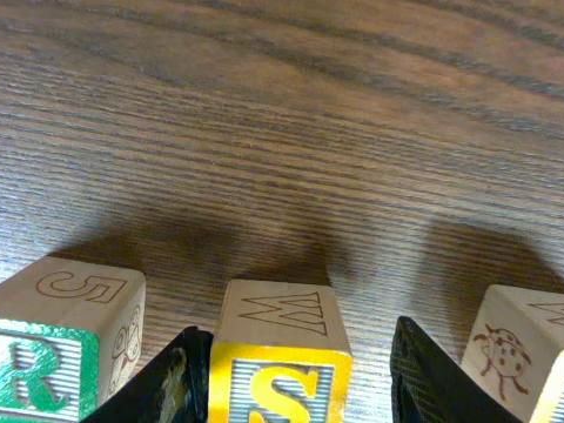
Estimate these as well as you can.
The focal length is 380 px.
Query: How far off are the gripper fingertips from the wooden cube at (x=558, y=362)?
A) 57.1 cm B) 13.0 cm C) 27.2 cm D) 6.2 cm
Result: D
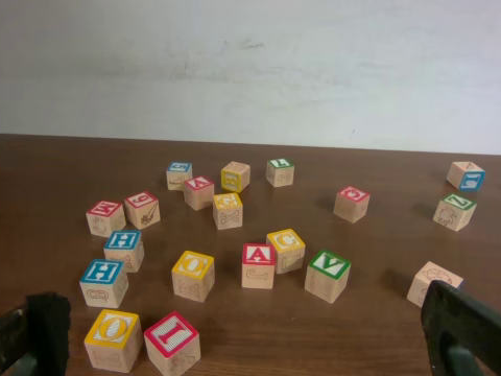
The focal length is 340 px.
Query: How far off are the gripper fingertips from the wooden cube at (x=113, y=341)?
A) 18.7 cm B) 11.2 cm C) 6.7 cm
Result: A
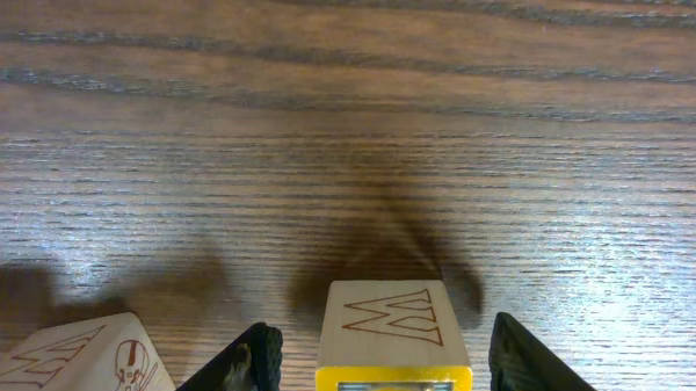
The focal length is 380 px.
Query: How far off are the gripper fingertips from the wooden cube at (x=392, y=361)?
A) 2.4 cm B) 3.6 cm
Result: A
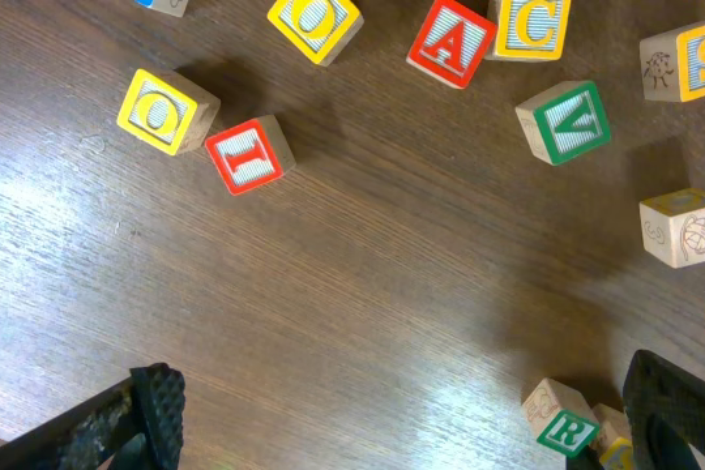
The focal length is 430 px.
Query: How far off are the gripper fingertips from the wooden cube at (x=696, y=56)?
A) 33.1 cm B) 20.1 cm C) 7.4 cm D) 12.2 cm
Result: B
